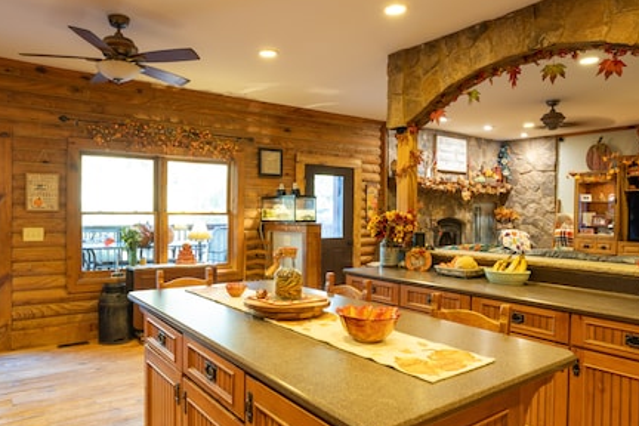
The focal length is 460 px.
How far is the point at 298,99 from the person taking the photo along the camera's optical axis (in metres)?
5.88

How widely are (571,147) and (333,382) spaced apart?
26.6 feet

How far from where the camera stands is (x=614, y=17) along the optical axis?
2707 millimetres

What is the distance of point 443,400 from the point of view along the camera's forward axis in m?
1.21

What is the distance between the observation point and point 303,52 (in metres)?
4.12

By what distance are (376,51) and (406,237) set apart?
1648 mm

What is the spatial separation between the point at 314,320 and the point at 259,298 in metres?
0.30

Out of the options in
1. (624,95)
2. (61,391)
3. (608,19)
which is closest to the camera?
(608,19)

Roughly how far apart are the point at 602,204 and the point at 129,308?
23.1ft

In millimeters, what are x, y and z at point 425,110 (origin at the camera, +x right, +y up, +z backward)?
(853, 837, -3815)

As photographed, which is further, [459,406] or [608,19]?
[608,19]

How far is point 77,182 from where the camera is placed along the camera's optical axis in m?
4.57

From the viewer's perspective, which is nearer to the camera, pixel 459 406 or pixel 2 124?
pixel 459 406

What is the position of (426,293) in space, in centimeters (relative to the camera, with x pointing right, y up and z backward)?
(73, -56, -322)

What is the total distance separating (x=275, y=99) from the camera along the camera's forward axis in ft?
19.3

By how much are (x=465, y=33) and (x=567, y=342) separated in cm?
228

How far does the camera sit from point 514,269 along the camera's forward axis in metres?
3.23

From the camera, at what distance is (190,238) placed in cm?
533

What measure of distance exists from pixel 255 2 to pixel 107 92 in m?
2.46

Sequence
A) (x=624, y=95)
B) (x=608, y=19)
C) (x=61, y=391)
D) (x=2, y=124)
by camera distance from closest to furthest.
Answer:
(x=608, y=19) → (x=61, y=391) → (x=2, y=124) → (x=624, y=95)

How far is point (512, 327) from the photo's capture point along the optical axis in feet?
8.93

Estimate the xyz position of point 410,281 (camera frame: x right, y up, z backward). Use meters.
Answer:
(0.64, -0.49, -3.33)

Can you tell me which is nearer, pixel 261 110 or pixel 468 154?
pixel 261 110
